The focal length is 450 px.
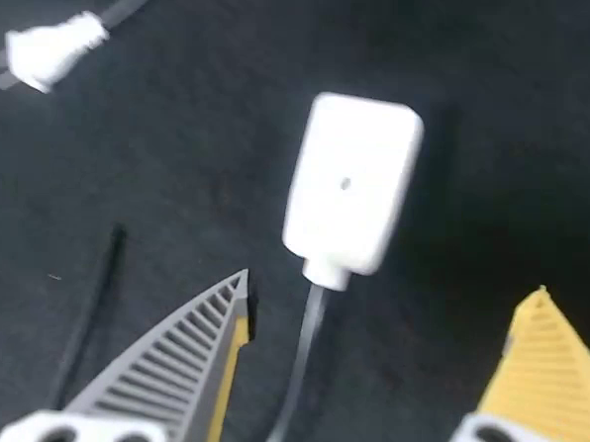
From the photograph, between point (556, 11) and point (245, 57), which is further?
point (245, 57)

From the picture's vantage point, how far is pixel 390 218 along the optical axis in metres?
0.128

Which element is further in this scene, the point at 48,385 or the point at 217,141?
the point at 48,385

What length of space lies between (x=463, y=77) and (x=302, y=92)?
53mm

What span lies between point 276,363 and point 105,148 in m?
0.113

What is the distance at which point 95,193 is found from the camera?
18.9cm

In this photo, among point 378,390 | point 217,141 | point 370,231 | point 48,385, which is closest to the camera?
point 370,231

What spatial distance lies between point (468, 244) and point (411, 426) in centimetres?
6.1

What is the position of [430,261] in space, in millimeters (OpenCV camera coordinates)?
(43, 13, 146)

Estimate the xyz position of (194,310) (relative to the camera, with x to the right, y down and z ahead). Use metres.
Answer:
(-0.024, 0.021, 0.105)

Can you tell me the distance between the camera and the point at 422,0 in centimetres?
15.0

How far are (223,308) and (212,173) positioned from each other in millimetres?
75

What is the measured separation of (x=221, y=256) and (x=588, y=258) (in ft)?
0.386

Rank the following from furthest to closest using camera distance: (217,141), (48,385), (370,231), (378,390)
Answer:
(48,385) > (217,141) > (378,390) > (370,231)

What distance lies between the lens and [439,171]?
146 mm

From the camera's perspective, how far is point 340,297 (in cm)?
15.5

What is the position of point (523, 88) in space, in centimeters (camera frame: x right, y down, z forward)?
(6.9, -4.0, 13.9)

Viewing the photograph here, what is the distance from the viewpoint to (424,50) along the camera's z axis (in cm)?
14.9

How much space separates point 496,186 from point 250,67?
0.095 meters

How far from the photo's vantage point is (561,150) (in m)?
0.136

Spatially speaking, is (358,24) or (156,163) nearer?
(358,24)

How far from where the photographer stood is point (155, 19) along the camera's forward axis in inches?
7.23

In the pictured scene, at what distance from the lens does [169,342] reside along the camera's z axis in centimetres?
9.6
